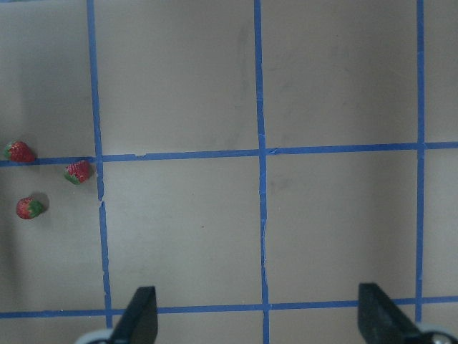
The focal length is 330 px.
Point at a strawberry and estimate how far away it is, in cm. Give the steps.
Pixel: (18, 152)
Endpoints: (19, 141), (19, 161)
Span in the image = 161 - 141 = 20 px
True span ≈ 2.9 cm
Distance = focal length × true span / span in the image = 330 × 2.9 / 20 = 47.9 cm
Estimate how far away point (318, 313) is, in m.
0.513
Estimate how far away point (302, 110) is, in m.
0.490
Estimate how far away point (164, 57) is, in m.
0.484
